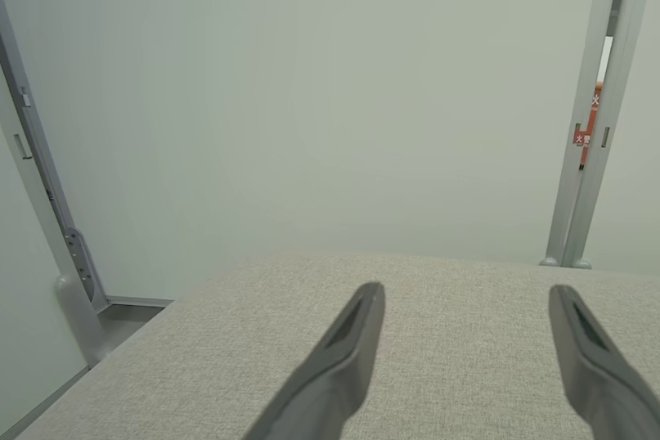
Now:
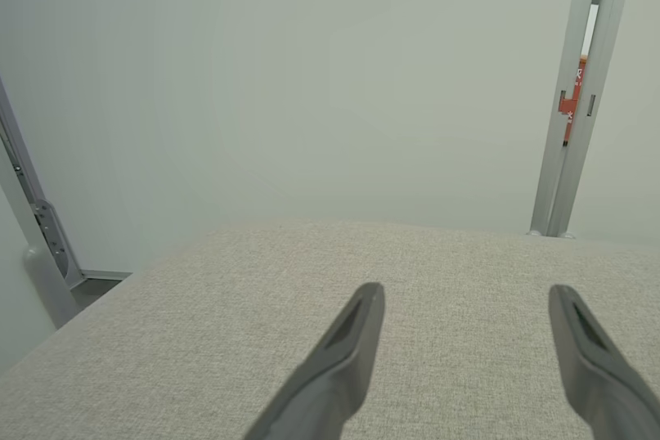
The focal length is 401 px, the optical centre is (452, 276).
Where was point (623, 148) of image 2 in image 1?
[637, 177]
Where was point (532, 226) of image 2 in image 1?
[548, 253]
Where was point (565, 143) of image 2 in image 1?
[581, 167]
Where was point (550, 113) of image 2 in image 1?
[565, 144]
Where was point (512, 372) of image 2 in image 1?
[542, 411]
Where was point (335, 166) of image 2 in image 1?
[355, 196]
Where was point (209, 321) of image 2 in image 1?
[247, 358]
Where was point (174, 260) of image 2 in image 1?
[208, 294]
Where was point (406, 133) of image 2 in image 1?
[425, 164]
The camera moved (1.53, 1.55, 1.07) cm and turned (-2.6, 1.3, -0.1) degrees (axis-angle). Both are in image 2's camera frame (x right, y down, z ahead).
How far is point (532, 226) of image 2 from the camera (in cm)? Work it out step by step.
In image 1: (548, 253)
Lens distortion: small
With the camera's turn undone = (548, 253) rotated by (2.6, -1.3, 0.1) degrees = (539, 235)
Parallax in y = 235 − 226 = 9 px, too small to triangulate
Depth ≈ 79.9 cm
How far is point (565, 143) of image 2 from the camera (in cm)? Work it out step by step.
In image 1: (581, 167)
Lens distortion: small
With the camera's turn undone = (581, 167) rotated by (2.6, -1.3, 0.1) degrees = (573, 148)
Parallax in x = 573 − 565 = 8 px, too small to triangulate
Depth ≈ 72.4 cm
